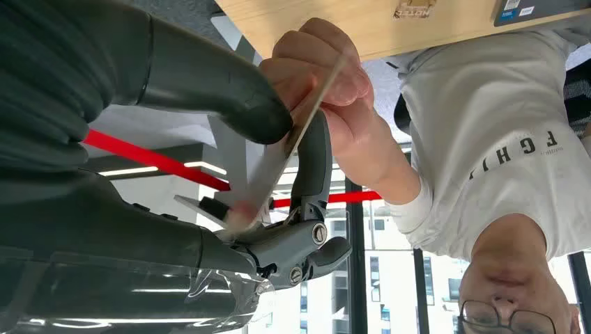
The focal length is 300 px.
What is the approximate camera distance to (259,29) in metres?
0.484

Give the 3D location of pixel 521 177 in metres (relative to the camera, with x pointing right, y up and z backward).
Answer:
(0.478, -0.013, -0.625)

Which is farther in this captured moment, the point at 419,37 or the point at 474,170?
the point at 474,170

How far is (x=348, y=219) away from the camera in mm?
3828

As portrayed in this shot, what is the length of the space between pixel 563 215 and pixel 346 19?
0.599m

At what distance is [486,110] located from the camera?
66.8 centimetres

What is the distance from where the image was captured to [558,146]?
24.65 inches

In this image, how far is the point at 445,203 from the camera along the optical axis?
2.247 feet

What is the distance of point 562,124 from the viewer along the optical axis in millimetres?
643

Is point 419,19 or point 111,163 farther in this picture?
point 111,163

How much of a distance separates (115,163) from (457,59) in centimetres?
389.9

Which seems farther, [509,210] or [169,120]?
[169,120]

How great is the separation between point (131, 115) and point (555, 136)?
2996 millimetres

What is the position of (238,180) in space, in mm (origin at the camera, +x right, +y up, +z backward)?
(-237, -41, -1269)

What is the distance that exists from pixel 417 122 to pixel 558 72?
32.9 cm

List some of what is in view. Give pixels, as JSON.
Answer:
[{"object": "thin card", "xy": [278, 168]}]

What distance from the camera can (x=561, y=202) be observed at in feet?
2.021

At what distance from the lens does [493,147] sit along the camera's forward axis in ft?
2.132
